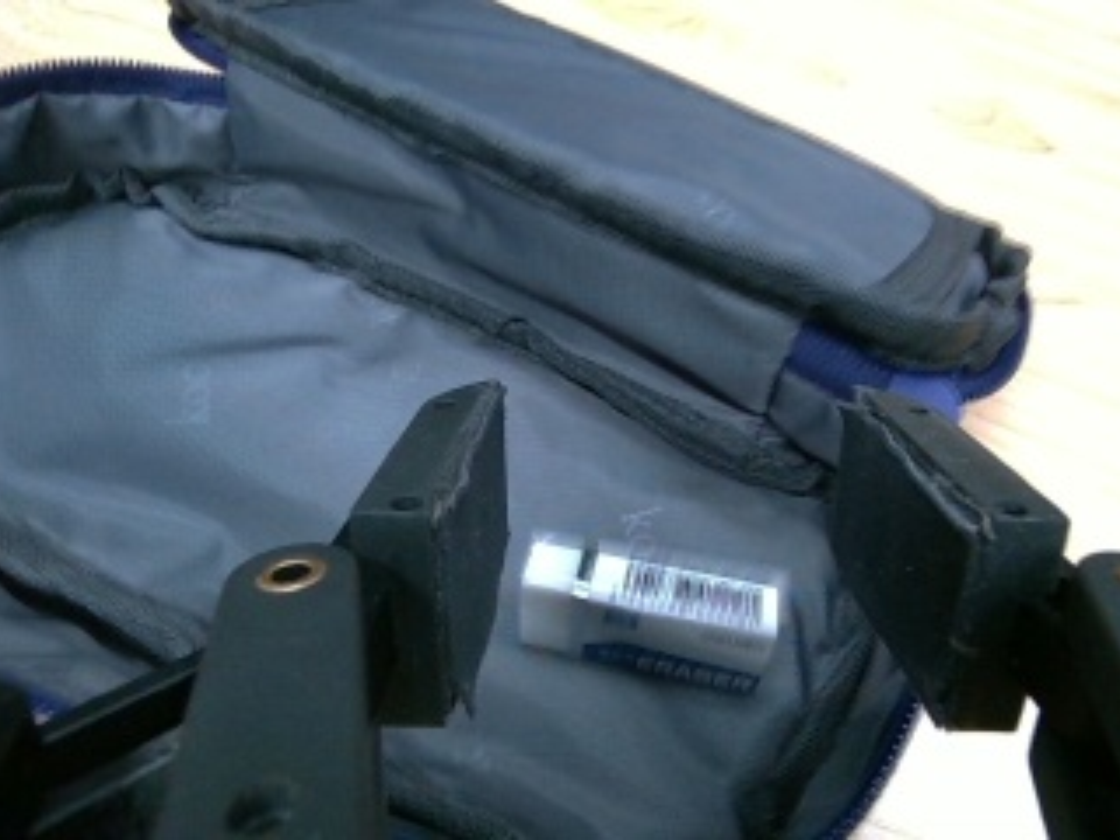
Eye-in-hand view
Need to know how long the white eraser is before moving on. I need it in cm. Roughly is fine.
Answer:
4
Guess how far the white eraser is from the lens. I need it in cm. Roughly is fine.
Answer:
13
How wide do my fingers need to spread to hold the white eraser (cm)? Roughly is fine.
Answer:
2
